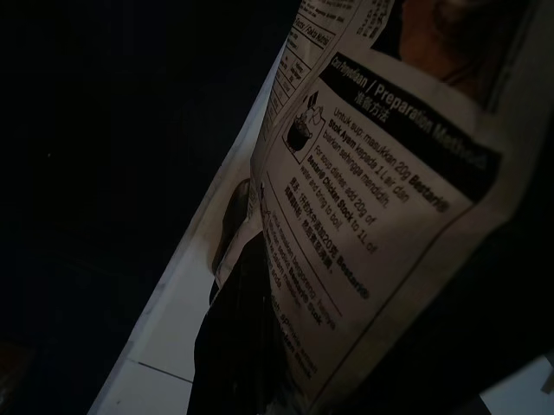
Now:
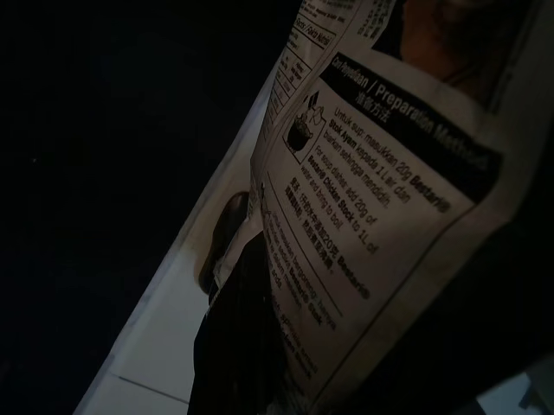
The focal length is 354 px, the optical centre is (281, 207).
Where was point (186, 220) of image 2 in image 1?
[197, 209]
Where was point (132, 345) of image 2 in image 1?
[150, 332]
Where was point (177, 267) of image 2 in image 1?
[190, 255]
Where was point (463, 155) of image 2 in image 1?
on the gripper
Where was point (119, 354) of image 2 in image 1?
[138, 340]
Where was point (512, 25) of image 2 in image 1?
on the gripper
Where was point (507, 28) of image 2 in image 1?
on the gripper
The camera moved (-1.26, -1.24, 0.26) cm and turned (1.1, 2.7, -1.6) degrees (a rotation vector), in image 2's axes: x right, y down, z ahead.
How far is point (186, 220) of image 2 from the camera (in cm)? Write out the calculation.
In image 1: (197, 209)
Lens distortion: small
With the camera's turn undone = (197, 209) rotated by (-1.1, -2.7, 1.6) degrees = (179, 213)
Disparity in x = 179 - 186 = -7 px, too small to triangulate
Estimated depth: about 62.8 cm
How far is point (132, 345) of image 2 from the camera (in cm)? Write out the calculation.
In image 1: (150, 332)
Lens distortion: small
With the camera's turn undone = (150, 332) rotated by (-1.1, -2.7, 1.6) degrees = (126, 338)
Disparity in y = 338 - 345 = -7 px, too small to triangulate
Estimated depth: about 65.5 cm
